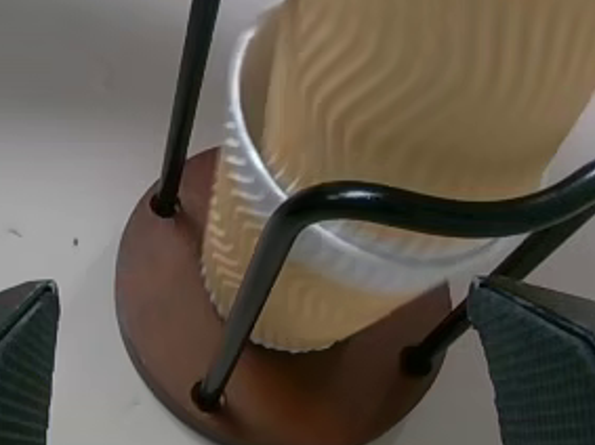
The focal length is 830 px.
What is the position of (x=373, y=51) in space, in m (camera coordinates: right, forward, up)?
(0.012, 0.142, 0.029)

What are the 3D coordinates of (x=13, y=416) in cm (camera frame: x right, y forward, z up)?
(-2.7, 7.5, -1.8)

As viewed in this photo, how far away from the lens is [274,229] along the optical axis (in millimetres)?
154

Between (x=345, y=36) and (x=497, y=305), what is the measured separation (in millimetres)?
59

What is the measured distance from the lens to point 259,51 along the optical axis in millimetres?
191

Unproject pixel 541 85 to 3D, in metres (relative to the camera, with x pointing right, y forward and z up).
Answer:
(0.039, 0.143, 0.023)

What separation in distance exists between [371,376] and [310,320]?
0.150ft

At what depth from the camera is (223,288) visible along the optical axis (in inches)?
9.28

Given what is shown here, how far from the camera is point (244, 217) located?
0.656ft

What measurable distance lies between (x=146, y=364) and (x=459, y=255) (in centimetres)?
10.4

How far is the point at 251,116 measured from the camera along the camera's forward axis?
0.193 m

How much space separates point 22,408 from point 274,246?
3.28 inches

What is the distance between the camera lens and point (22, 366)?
8.0 centimetres

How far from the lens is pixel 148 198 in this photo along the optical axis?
266 mm

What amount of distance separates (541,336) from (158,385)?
164 mm

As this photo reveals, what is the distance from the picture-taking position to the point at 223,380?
0.725ft

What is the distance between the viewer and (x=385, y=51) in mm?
141
